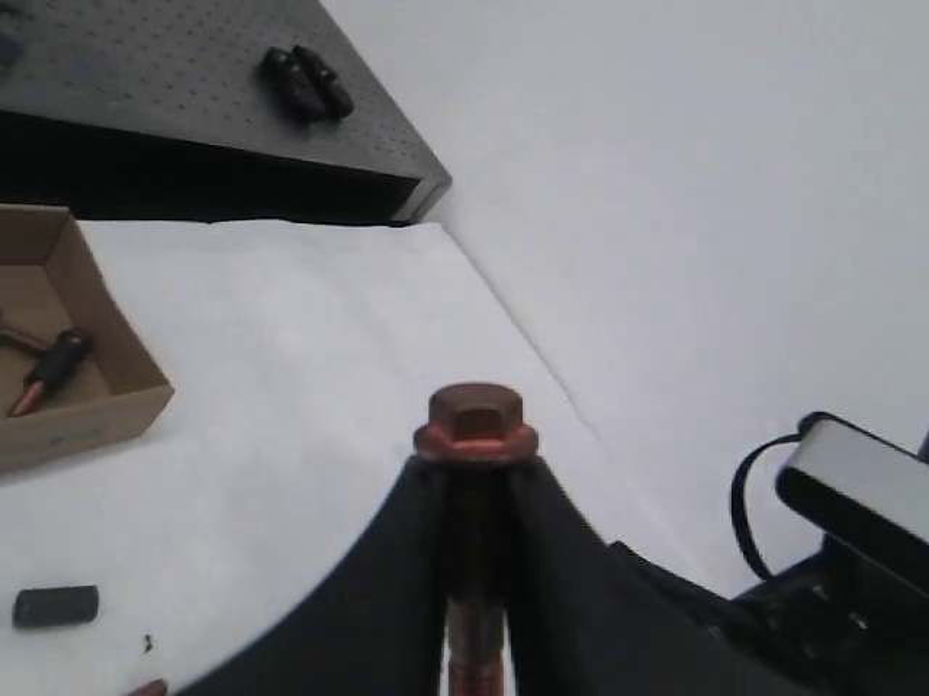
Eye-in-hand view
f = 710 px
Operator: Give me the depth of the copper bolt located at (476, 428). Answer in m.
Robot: Around 0.105 m
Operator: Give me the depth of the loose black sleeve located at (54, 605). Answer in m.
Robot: Around 0.343 m
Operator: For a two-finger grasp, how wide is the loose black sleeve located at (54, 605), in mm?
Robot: Around 19 mm
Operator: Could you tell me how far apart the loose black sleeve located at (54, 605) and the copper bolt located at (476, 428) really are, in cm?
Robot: Around 33.1 cm
